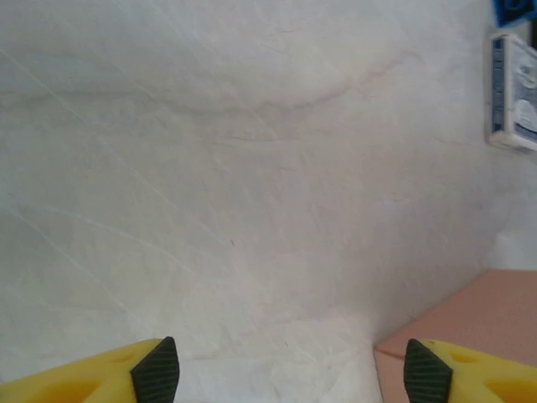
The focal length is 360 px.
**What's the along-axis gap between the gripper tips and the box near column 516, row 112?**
23.5 cm.

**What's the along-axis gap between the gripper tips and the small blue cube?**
29.2 cm.

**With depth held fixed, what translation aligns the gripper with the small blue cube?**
Right: 19.1 cm and up: 9.6 cm.

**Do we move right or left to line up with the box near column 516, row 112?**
Right.

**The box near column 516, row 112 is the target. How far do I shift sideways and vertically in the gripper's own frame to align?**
Right: 18.7 cm and up: 2.4 cm.

